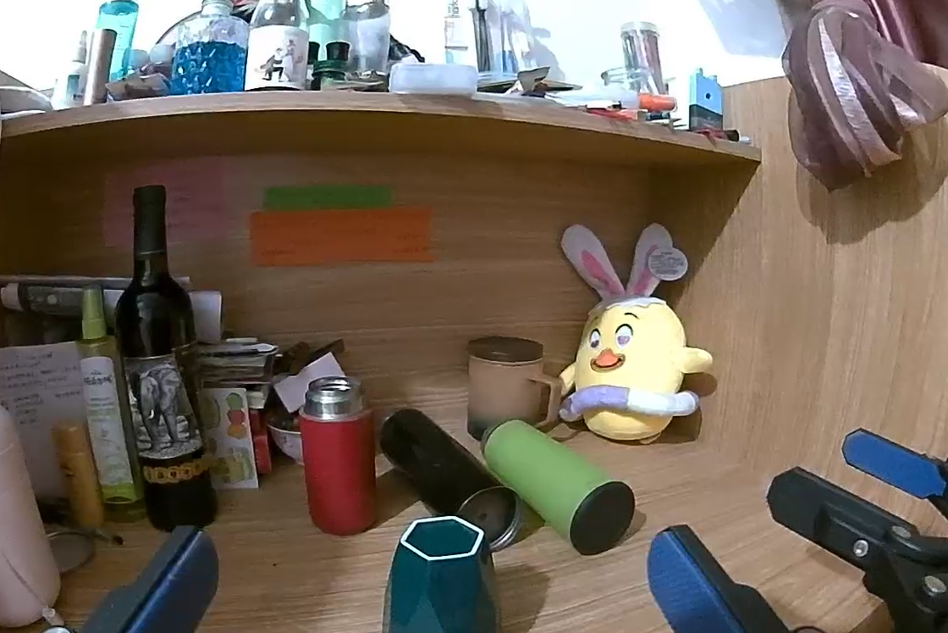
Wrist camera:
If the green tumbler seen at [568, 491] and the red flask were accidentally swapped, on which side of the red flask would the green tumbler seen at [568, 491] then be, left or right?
Left
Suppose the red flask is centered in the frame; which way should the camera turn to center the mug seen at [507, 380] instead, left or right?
Right
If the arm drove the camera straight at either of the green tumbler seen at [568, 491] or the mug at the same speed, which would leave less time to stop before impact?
The green tumbler
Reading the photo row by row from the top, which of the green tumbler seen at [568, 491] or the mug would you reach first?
The mug
